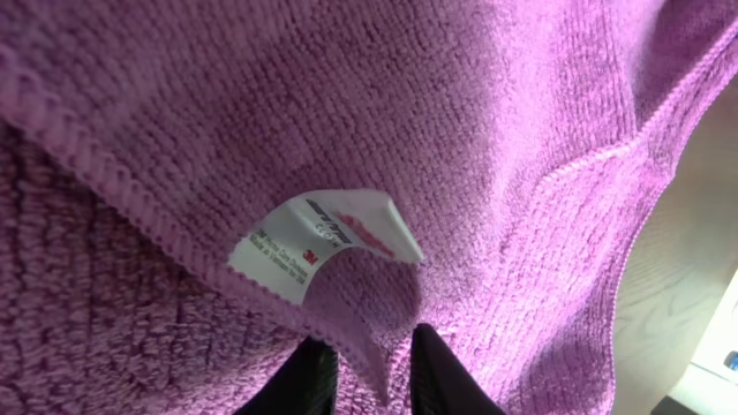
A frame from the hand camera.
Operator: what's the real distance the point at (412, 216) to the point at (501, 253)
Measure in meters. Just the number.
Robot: 0.049
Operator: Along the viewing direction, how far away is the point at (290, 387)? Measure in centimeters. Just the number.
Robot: 6.2
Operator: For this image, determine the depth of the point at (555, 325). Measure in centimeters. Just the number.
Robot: 17.9
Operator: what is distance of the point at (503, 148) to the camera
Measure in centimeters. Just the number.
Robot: 10.7
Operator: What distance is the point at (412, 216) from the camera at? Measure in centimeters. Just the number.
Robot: 9.4
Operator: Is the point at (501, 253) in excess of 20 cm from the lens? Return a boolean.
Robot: False
